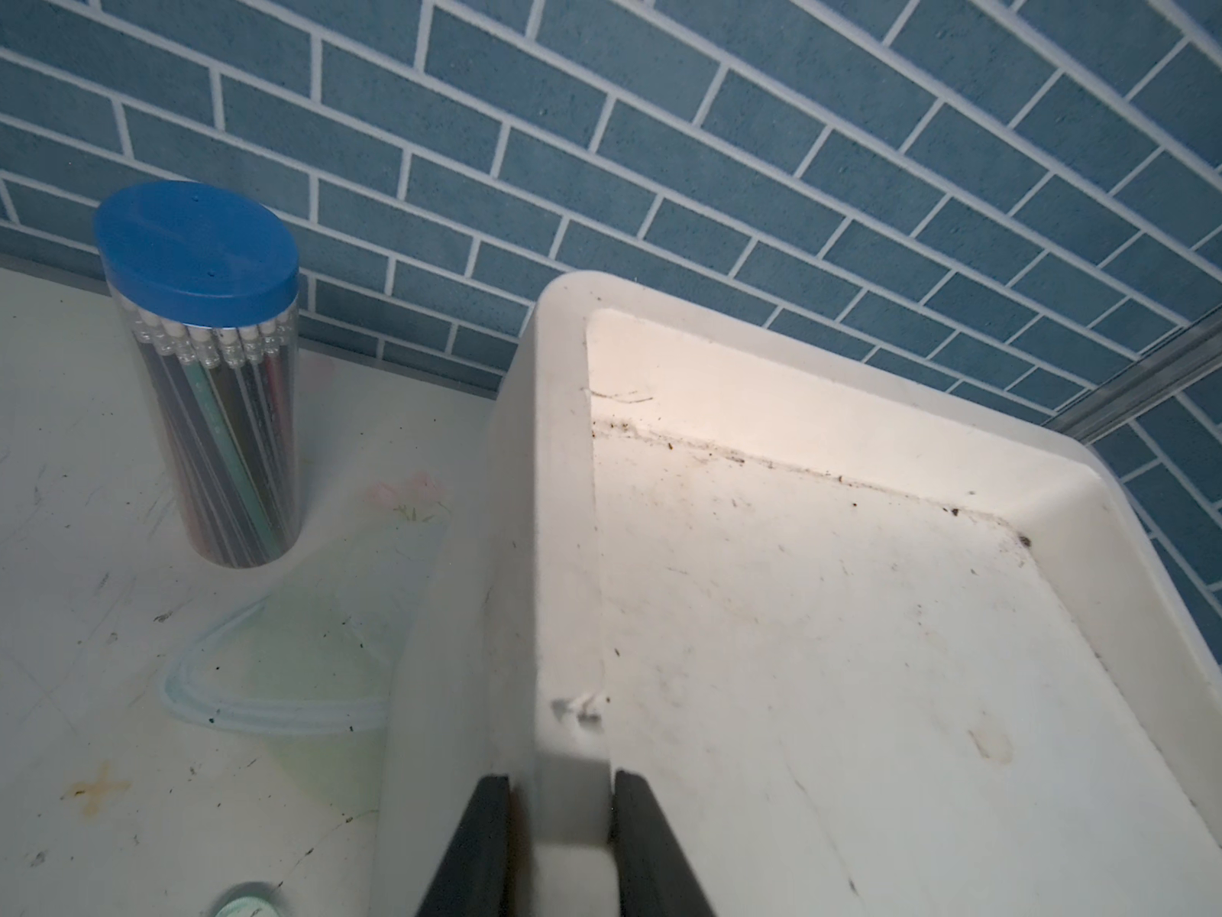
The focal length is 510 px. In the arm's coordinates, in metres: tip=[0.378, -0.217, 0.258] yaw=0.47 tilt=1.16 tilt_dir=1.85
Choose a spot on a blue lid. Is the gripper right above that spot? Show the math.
Blue lid: pixel (198, 257)
Going straight down, the gripper lands at: (560, 782)
Error right in the image ≈ -0.129 m
Error up in the image ≈ 0.169 m
Image right, in the arm's axes = (cos(yaw), sin(yaw)) = (cos(0.47), sin(0.47)) = (0.892, 0.453)
Image up, in the arm's axes = (-sin(yaw), cos(yaw)) = (-0.453, 0.892)
Move = error right * image right + error up * image up = -0.129 * (0.892, 0.453) + 0.169 * (-0.453, 0.892) = (-0.192, 0.092) m
New position = tip + move = (0.378, -0.217) + (-0.192, 0.092) = (0.186, -0.125) m
Length of the move = sqrt((-0.192)^2 + 0.092^2) = 0.213 m
Lined up (within 0.02 m)? 0.213 >= 0.02, so no
